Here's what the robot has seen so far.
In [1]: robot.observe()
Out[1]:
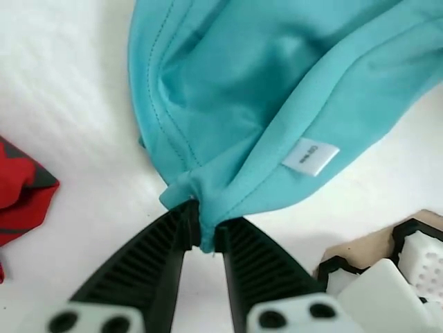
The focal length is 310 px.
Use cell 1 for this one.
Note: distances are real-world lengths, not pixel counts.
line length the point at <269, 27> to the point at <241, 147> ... 5 centimeters
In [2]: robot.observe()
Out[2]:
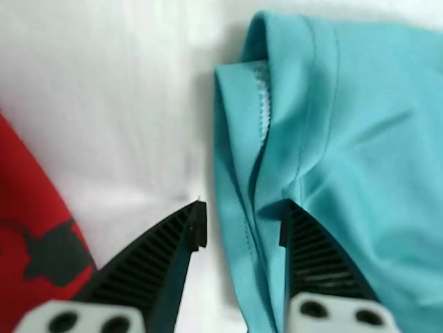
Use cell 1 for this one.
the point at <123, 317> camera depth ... 7 centimeters
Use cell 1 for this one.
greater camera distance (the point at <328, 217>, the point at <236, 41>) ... the point at <328, 217>
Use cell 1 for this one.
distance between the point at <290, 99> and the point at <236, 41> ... 3 centimeters
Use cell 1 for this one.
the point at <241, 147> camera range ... 14 centimeters
